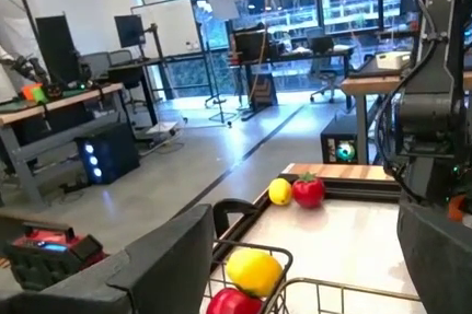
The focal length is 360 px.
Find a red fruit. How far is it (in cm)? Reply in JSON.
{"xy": [309, 187], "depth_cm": 74.1}
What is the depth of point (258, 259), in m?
0.44
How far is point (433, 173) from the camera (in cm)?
44.4
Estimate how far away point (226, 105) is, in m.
5.46
